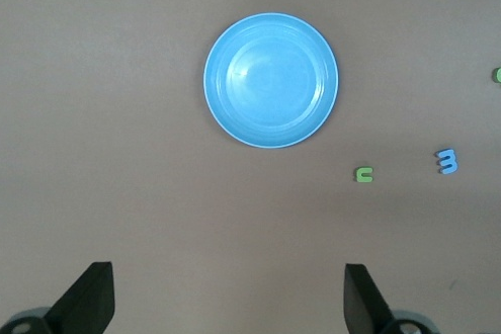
Q: Do you know how wide the blue plate at column 271, row 68 is? (in cm) Just the number.
A: 20
Q: What's the distance from my viewpoint to the blue plate at column 271, row 68? (in cm) Just the number.
A: 60
